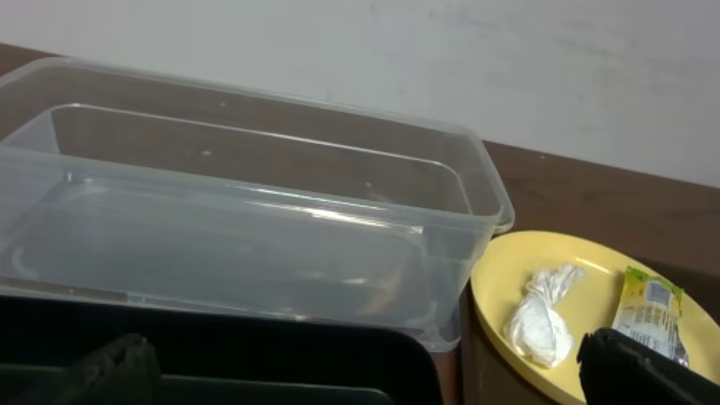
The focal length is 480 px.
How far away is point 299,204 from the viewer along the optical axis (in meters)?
0.259

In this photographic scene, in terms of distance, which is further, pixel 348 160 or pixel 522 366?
pixel 348 160

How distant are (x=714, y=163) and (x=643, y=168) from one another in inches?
3.60

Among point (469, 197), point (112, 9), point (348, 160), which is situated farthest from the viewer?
point (112, 9)

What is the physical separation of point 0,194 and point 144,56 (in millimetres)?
379

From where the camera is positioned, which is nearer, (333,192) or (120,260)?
(120,260)

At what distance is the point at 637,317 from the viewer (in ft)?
1.075

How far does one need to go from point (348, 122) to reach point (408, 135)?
0.157ft

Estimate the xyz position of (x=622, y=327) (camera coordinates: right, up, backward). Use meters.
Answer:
(0.177, -0.085, -0.320)

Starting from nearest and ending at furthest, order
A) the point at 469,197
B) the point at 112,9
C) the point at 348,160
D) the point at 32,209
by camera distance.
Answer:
the point at 32,209 → the point at 469,197 → the point at 348,160 → the point at 112,9

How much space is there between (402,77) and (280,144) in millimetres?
251

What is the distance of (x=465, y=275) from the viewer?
29.2 centimetres

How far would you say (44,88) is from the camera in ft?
1.100

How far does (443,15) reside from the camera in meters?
0.536

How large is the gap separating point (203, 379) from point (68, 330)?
7.5cm

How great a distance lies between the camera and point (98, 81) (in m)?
0.350

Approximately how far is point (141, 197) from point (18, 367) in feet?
0.360

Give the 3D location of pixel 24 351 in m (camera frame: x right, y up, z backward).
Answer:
(-0.178, -0.079, -0.254)

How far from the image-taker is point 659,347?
0.307 m

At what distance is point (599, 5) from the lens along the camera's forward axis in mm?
520

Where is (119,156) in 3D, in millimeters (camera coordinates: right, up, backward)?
(-195, 38, -386)

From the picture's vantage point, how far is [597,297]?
0.376m

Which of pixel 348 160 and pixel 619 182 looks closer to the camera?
pixel 348 160
